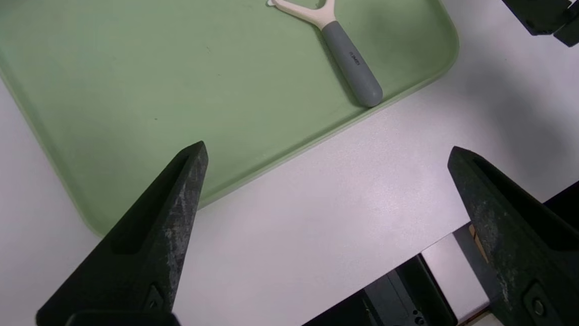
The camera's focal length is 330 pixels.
How much distance separates the camera from the green tray at (131, 82)? Round it. 12 in
How long would a straight line from the green tray at (131, 82) to the point at (443, 83) be? Round it. 12 in
So how far is the point at (68, 216) from the peeler at (351, 61)? Round it. 11 in
